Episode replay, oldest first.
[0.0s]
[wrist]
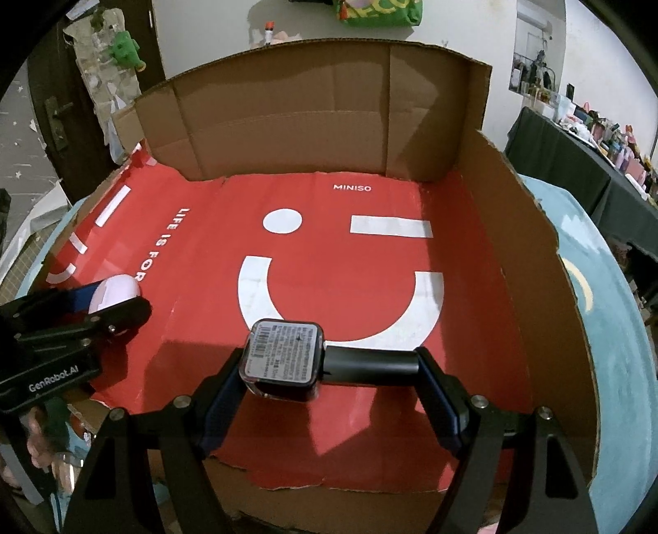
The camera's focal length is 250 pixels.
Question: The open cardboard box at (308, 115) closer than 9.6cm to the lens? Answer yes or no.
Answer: No

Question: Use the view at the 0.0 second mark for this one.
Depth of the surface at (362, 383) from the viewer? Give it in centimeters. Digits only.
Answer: 10.4

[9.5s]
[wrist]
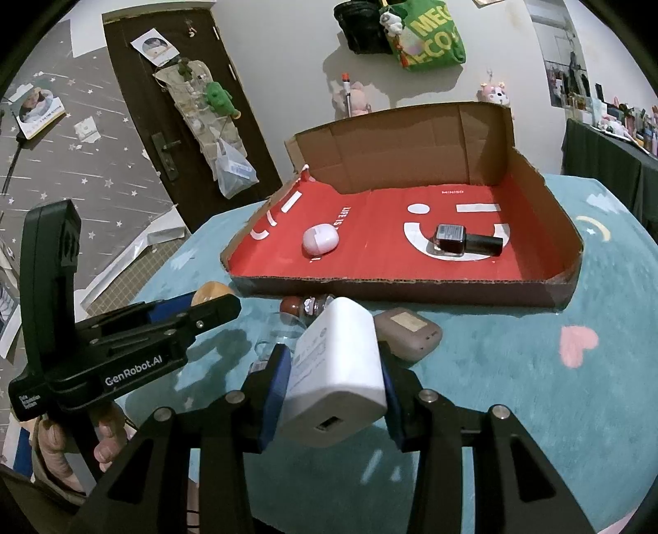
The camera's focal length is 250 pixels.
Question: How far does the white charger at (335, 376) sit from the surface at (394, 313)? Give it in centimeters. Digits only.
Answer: 11.8

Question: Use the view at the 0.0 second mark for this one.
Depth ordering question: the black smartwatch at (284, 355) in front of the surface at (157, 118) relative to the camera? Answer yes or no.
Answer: Yes

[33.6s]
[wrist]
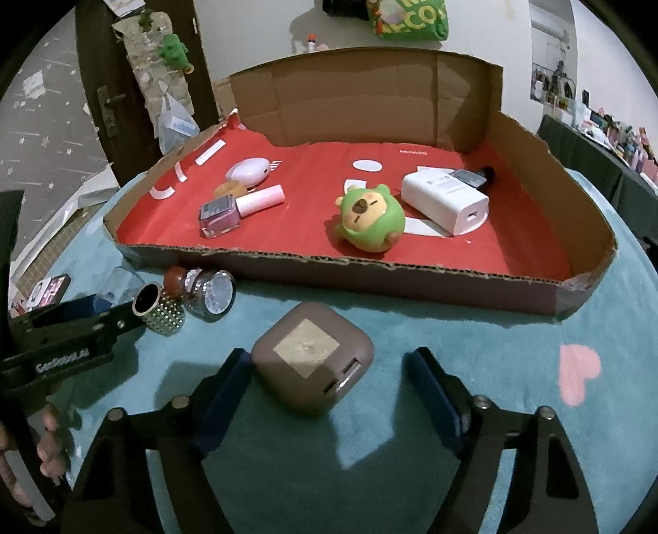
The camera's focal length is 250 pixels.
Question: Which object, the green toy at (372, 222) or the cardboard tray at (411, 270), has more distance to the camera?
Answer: green toy

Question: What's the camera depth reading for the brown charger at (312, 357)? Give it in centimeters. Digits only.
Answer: 10.6

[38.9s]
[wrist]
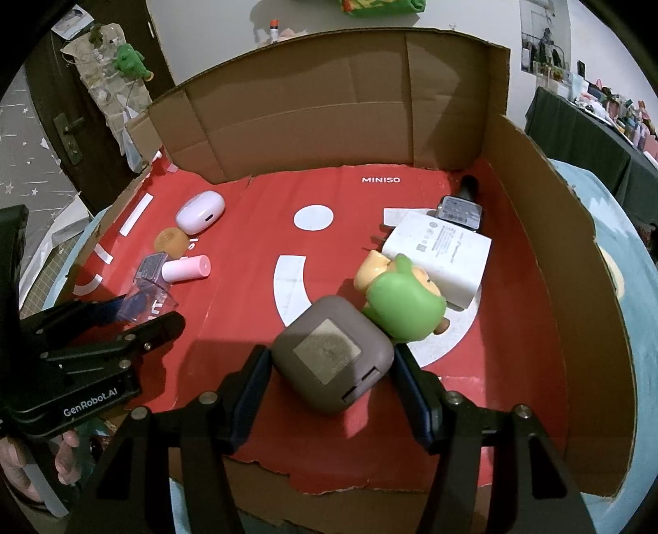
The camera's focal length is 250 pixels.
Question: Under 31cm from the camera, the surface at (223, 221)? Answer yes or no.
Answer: Yes

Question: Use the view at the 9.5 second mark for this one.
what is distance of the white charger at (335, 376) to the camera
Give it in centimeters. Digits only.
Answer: 8.1

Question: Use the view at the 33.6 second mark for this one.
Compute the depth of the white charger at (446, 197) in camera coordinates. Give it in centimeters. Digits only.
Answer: 15.8

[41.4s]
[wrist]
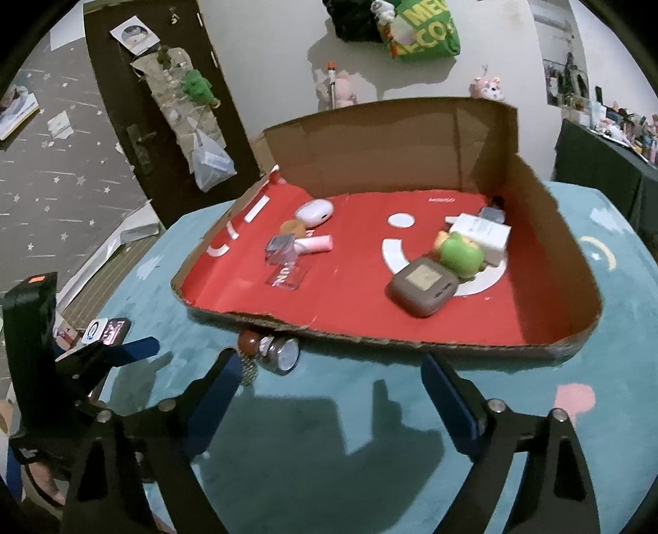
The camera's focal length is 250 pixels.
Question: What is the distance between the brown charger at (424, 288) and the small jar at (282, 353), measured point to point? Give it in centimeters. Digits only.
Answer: 12.1

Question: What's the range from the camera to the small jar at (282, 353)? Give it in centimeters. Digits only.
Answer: 18.2

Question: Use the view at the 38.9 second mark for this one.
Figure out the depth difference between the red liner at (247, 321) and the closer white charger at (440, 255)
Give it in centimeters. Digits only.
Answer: 2.5

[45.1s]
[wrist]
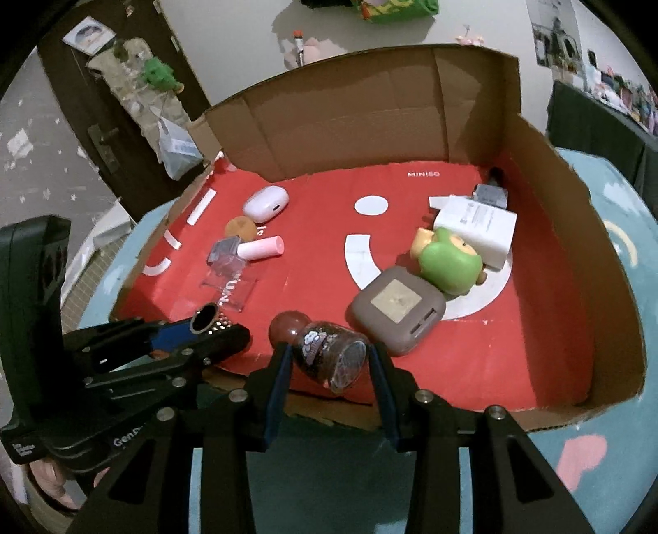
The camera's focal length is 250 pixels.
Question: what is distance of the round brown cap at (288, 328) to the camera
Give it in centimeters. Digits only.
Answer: 12.6

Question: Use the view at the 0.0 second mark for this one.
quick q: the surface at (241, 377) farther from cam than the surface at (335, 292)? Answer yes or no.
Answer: No

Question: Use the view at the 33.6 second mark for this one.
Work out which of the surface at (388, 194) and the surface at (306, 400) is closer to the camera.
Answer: surface at (306, 400)

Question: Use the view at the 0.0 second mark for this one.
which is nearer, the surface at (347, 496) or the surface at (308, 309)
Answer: surface at (347, 496)

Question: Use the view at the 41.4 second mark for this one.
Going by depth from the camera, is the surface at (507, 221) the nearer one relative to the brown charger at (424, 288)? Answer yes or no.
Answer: No

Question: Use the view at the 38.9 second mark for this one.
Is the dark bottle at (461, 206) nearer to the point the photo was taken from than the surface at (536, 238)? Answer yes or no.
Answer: No

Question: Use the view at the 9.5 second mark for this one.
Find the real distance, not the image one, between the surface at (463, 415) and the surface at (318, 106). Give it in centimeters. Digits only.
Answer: 154.4

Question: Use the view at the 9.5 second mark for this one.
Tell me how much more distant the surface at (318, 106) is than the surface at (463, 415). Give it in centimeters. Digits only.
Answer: 111.1

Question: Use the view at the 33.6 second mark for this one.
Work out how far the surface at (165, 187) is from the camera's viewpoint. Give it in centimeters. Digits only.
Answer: 21.5

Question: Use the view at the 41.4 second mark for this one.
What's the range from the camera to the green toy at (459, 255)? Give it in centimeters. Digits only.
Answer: 18.8

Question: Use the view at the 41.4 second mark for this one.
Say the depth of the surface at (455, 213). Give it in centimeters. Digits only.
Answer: 28.1

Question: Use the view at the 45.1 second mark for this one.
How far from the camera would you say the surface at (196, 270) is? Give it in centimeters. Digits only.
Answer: 23.8

